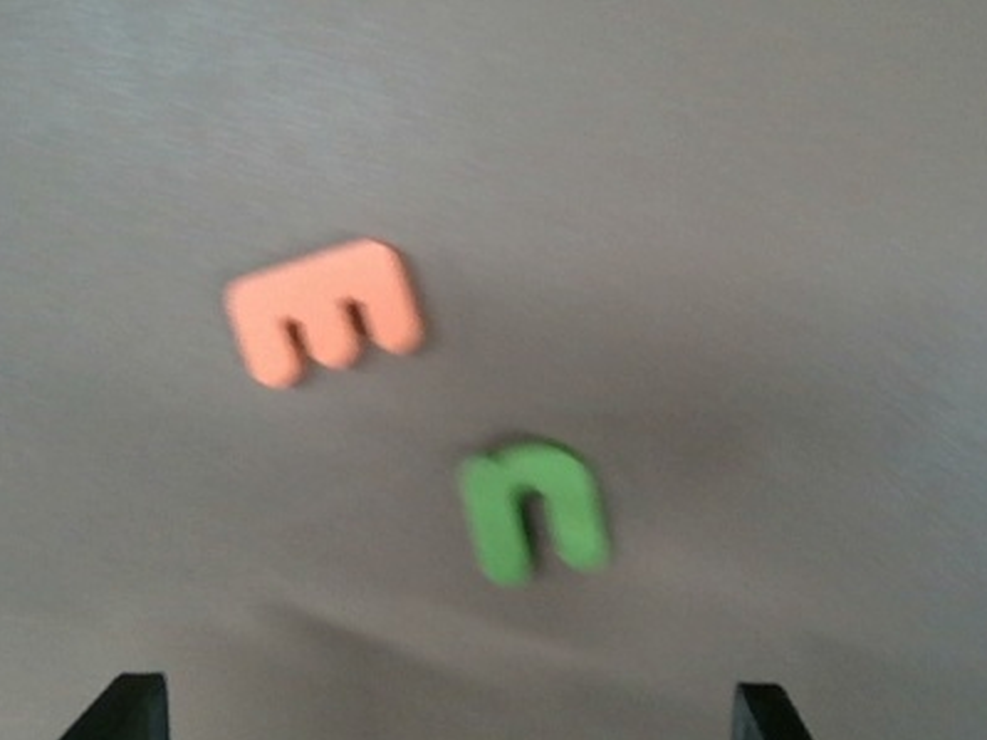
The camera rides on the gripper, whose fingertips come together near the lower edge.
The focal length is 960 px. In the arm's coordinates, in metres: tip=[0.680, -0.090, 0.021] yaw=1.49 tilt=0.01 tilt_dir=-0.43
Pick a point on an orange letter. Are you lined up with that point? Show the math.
Orange letter: at (310, 293)
Where the gripper would land: (460, 666)
Gap right in the image ≈ -0.025 m
Gap up in the image ≈ 0.074 m
Image right, in the arm's axes = (cos(yaw), sin(yaw)) = (cos(1.49), sin(1.49)) = (0.081, 0.997)
Image up, in the arm's axes = (-sin(yaw), cos(yaw)) = (-0.997, 0.081)
Move = gap right × image right + gap up × image up = -0.025 × (0.081, 0.997) + 0.074 × (-0.997, 0.081) = (-0.076, -0.019) m
Goal = tip + move = (0.680, -0.090) + (-0.076, -0.019) = (0.604, -0.109) m
Length of the move = √((-0.076)² + (-0.019)²) = 0.078 m
Lined up (within 0.02 m)? 0.078 ≥ 0.02, so no
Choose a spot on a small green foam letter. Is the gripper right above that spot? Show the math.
Small green foam letter: at (523, 471)
Where the gripper would land: (460, 666)
Gap right in the image ≈ 0.013 m
Gap up in the image ≈ 0.041 m
Image right, in the arm's axes = (cos(yaw), sin(yaw)) = (cos(1.49), sin(1.49)) = (0.081, 0.997)
Image up, in the arm's axes = (-sin(yaw), cos(yaw)) = (-0.997, 0.081)
Move = gap right × image right + gap up × image up = 0.013 × (0.081, 0.997) + 0.041 × (-0.997, 0.081) = (-0.040, 0.016) m
Goal = tip + move = (0.680, -0.090) + (-0.040, 0.016) = (0.640, -0.074) m
Length of the move = √((-0.040)² + 0.016²) = 0.043 m
Lined up (within 0.02 m)? 0.043 ≥ 0.02, so no
